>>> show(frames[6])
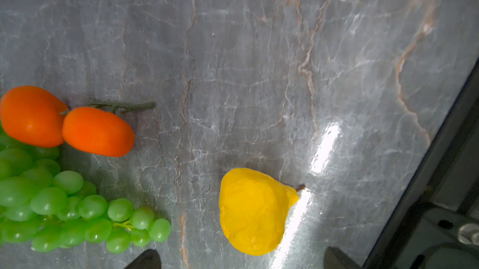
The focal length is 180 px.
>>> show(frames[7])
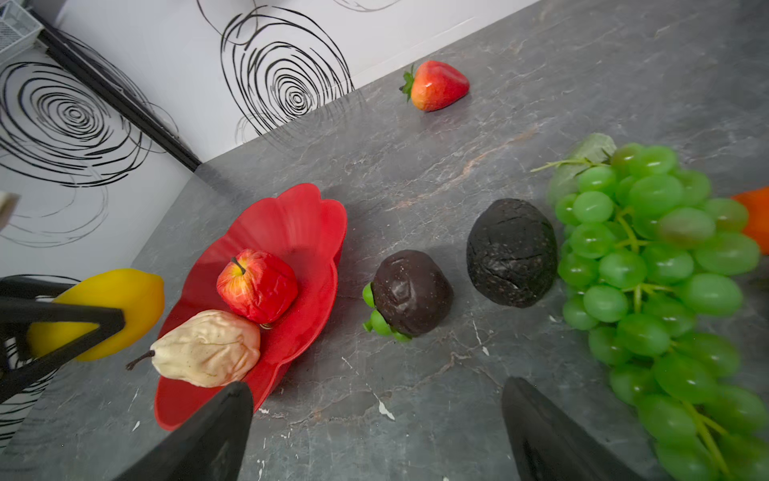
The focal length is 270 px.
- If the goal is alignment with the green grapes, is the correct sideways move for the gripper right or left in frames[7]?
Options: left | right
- right
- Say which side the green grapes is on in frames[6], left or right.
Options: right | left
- left
